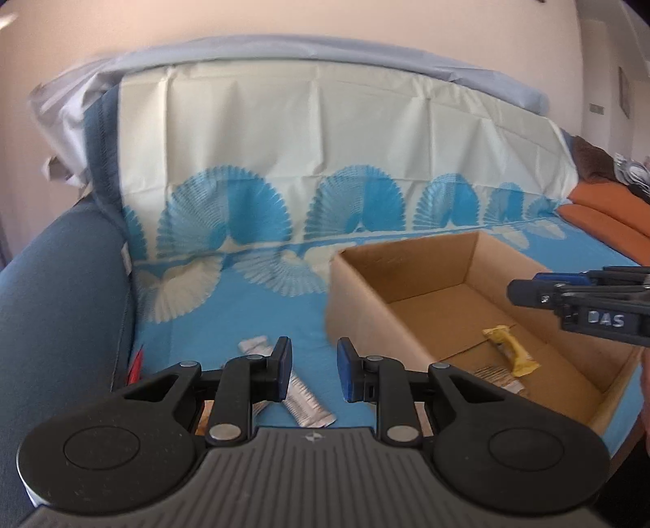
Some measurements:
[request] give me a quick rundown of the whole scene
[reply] A black two-finger gripper faces a sofa-like seat draped in a blue and cream cloth with a seashell print. An open cardboard box on the right holds a yellow wrapper and another small packet, and more shiny wrappers lie on the cloth behind the gripper. Part of another black device marked DAS comes in from the right.
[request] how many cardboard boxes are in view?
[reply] There is one cardboard box.
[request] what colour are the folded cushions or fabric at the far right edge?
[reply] Rusty orange
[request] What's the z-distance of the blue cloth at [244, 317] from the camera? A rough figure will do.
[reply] 453 mm
